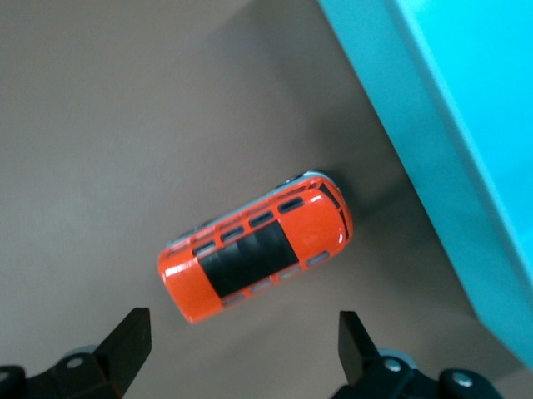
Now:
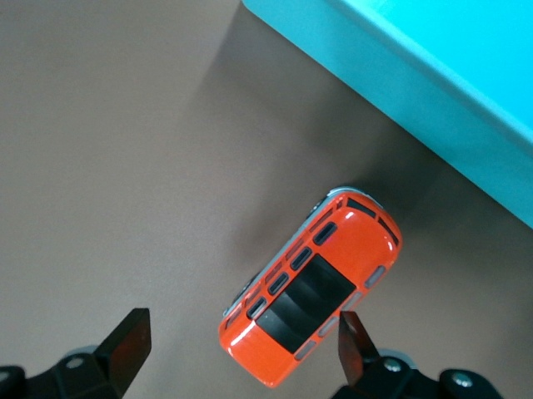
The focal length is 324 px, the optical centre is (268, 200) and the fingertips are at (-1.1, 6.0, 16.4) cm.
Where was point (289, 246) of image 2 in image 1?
[253, 205]
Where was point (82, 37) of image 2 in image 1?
out of view
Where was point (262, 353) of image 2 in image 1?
[193, 290]
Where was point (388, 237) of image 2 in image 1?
[342, 229]
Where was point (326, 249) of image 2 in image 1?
[286, 219]
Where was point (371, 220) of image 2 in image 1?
[334, 209]
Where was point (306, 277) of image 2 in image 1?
[259, 236]
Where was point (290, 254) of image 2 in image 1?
[252, 212]
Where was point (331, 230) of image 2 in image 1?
[297, 205]
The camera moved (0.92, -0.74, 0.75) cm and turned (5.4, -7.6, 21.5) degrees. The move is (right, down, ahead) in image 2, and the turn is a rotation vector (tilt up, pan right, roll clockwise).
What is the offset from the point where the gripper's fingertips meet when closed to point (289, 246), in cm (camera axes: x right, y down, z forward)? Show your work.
In image 1: (253, 205)
Lens distortion: small
Corrected for the turn = (253, 205) rotated by (-5.4, 7.6, -21.5) degrees = (304, 232)
Parallax in x = 304 - 289 = 15 px
Pixels from centre = 304 - 268 = 36 px
Depth = (focal length * move right - pixels from centre * move ahead) / parallax = (324 * 0.92 - 36 * 0.75) / 15 = (298.08 - 27) / 15 = 271.08 / 15 = 18.1 cm
Right of the camera = (x - centre x) * depth / focal length = (289 - 268) * 18.1 / 324 = 1.2 cm
Down from the camera = (y - centre y) * depth / focal length = (246 - 200) * 18.1 / 324 = 2.6 cm
From the fingertips = (right, down, depth) - fingertips = (1.2, 2.6, 18.1) - (-1.1, 6.0, 16.4) = (2.3, -3.4, 1.7) cm
Between the fingers? no
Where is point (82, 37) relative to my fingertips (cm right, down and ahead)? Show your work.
In image 1: out of view, so can't triangulate
Estimated depth: about 22.7 cm
Right of the camera: about -13.2 cm
Down from the camera: about -11.6 cm
From the fingertips = (right, down, depth) - fingertips = (-13.2, -11.6, 22.7) - (-1.1, 6.0, 16.4) = (-12.1, -17.6, 6.3) cm
Between the fingers? no
